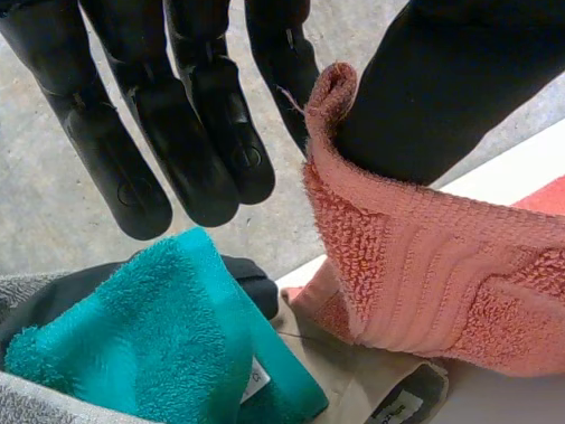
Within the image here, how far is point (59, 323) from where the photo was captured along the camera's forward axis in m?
0.217

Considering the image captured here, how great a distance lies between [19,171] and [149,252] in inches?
18.37

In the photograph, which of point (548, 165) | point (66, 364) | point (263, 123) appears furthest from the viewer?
point (263, 123)

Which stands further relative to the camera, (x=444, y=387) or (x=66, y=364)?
(x=444, y=387)

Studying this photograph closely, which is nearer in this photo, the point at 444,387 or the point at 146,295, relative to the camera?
the point at 146,295

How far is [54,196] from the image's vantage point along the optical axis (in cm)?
59.9

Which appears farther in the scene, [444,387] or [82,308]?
[444,387]

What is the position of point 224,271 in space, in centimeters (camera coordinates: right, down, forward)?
(-3.1, 3.2, 23.1)

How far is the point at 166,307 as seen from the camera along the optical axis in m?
0.223

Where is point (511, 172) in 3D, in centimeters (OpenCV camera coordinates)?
(29.5, -5.0, 57.9)

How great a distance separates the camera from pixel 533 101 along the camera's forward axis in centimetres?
68.0

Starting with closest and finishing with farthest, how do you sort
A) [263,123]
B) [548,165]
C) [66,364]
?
1. [66,364]
2. [548,165]
3. [263,123]

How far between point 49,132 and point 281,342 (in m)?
0.486

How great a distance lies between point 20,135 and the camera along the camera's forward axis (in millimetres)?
583

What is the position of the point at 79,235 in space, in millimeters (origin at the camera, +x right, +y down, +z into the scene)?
(-289, 33, 611)

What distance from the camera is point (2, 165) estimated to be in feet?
1.919

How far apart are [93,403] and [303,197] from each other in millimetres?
474

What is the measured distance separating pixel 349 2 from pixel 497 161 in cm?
31.1

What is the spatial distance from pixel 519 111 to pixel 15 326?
0.708 meters

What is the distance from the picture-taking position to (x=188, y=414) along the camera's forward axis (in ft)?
0.634

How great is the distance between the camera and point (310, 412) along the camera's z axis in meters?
0.266

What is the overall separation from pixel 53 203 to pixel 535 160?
2.118ft

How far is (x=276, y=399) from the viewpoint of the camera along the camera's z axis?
0.259 metres
